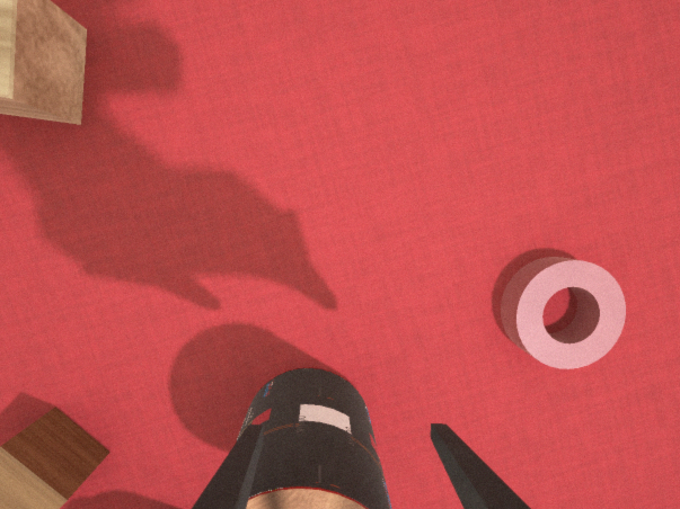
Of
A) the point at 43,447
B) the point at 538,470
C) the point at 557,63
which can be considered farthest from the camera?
the point at 538,470

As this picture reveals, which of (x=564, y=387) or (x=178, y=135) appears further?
(x=564, y=387)

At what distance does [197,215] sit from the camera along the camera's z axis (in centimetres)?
21.9

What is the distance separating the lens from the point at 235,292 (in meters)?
0.225

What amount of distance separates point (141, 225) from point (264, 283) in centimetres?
7.6

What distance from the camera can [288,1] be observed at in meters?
0.211

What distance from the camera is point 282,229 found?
8.76 inches

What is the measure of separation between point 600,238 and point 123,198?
276mm

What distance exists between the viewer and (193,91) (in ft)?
0.698

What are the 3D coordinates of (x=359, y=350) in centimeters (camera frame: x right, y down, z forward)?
(1.1, 5.8, 23.2)

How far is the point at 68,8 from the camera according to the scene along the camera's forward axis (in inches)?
8.09

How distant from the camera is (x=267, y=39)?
8.36 inches

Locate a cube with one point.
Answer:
(34,473)

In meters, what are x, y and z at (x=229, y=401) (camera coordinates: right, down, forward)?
(-0.066, 0.088, 0.231)

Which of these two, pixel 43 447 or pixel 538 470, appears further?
pixel 538 470

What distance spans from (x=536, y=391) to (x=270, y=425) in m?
0.166

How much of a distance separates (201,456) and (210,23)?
0.817 ft

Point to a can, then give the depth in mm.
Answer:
(315, 456), 143 mm

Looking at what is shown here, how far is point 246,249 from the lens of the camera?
22.3cm
